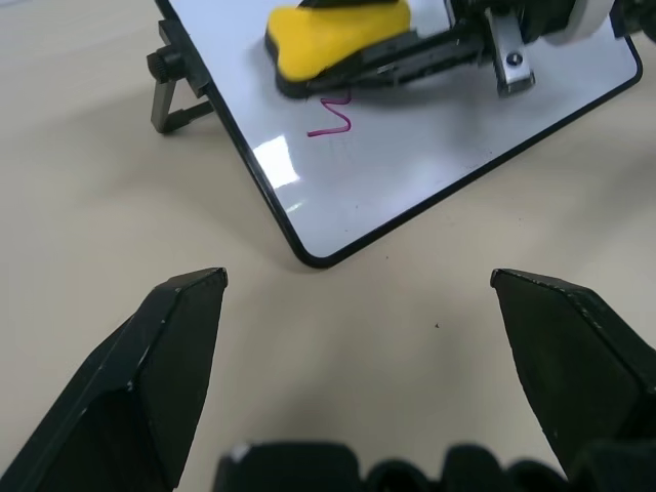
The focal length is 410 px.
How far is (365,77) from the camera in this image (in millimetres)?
184

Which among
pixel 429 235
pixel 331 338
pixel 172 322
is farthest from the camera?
pixel 429 235

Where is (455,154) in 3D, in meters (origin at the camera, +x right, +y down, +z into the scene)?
(0.067, -0.050, 0.213)

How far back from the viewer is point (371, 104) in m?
0.20

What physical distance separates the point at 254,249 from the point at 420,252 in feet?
0.26

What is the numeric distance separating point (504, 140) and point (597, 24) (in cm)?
6.9

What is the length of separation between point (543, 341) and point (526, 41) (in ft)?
0.49

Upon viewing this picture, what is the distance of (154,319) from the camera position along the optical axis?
0.225ft

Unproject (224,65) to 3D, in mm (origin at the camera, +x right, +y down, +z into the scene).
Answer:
(-46, -82, 180)

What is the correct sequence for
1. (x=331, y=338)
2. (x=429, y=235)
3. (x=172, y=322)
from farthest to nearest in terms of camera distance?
(x=429, y=235) > (x=331, y=338) > (x=172, y=322)

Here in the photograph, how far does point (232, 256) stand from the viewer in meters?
0.20

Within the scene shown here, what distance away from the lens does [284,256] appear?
0.19 meters

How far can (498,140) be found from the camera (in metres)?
0.22

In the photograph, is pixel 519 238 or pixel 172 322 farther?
pixel 519 238

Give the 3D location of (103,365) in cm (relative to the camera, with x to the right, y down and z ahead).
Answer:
(-3.4, 1.8, 6.1)

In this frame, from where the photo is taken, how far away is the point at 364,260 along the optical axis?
0.19m

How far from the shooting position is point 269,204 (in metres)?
0.18

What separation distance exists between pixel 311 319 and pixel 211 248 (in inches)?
2.53

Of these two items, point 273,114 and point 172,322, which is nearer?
point 172,322

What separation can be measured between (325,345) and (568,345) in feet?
0.34

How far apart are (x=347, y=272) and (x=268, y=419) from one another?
0.240 ft

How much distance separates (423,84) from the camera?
0.21m

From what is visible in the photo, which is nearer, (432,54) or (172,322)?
(172,322)
